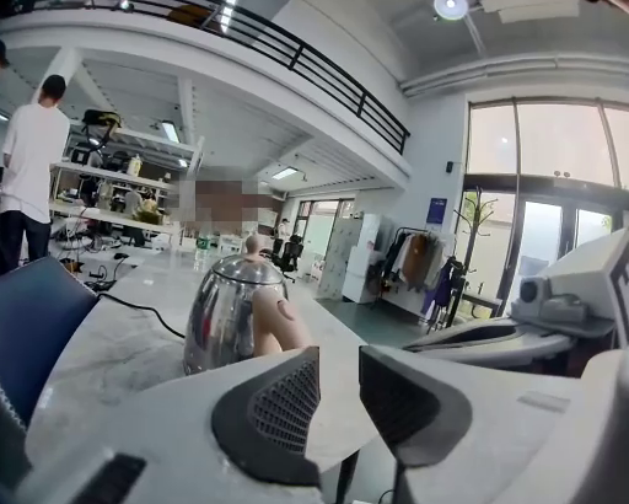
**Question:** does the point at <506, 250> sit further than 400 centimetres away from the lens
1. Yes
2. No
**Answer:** 2. No

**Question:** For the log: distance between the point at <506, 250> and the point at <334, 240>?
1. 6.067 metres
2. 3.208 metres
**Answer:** 2. 3.208 metres

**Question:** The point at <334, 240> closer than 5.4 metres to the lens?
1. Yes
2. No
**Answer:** 1. Yes

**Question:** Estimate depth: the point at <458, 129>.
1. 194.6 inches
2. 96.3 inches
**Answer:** 2. 96.3 inches

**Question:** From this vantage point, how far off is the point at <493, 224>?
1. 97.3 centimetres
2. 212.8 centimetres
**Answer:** 2. 212.8 centimetres

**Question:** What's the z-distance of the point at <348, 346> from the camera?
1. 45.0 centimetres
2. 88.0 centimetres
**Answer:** 1. 45.0 centimetres

